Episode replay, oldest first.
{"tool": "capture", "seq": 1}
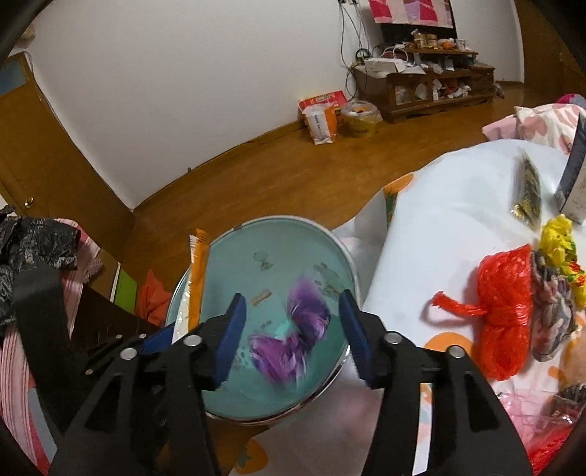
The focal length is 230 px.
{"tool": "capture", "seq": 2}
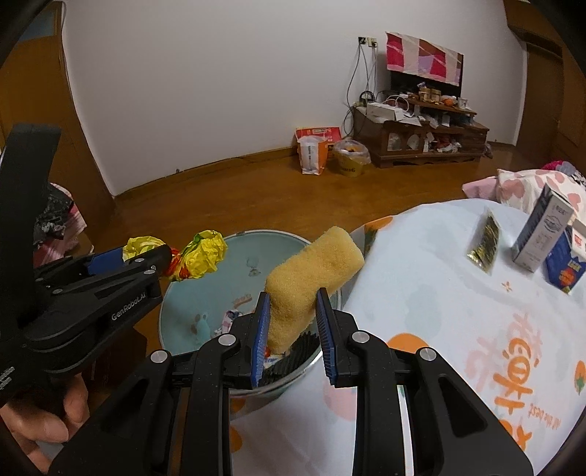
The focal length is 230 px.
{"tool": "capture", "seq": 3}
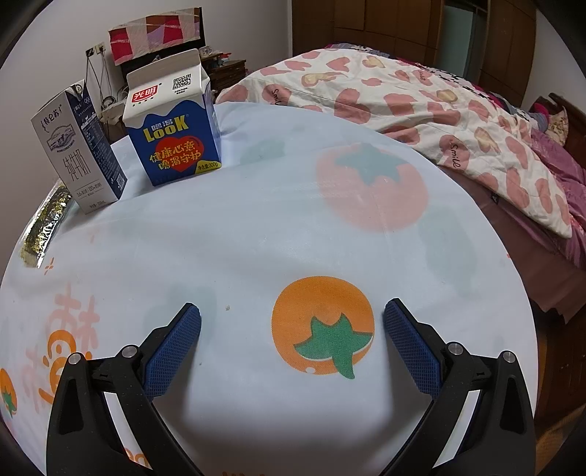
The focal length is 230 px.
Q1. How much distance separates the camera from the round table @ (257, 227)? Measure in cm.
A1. 14.6

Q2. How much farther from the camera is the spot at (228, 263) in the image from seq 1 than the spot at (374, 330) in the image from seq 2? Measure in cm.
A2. 11.1

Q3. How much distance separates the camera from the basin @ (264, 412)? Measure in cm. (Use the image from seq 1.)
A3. 14.5

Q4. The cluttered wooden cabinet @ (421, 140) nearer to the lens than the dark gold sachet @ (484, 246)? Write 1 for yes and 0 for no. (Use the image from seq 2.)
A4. 0

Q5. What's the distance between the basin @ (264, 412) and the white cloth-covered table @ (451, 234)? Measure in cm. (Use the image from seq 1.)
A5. 21.9

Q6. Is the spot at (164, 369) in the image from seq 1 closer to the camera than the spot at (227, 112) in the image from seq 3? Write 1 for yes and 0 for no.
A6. 1

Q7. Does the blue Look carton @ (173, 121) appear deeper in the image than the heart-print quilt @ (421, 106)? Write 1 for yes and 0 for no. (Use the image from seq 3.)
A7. 0

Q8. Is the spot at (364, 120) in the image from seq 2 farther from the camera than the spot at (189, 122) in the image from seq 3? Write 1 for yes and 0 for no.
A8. 1

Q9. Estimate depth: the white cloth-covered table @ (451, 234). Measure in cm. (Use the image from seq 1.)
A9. 16.3

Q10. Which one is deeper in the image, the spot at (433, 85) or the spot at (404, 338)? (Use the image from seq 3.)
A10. spot at (433, 85)

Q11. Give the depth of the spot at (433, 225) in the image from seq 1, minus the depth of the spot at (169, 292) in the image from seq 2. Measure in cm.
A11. -8.4

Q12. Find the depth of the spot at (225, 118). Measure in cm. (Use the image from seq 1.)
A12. 159.1

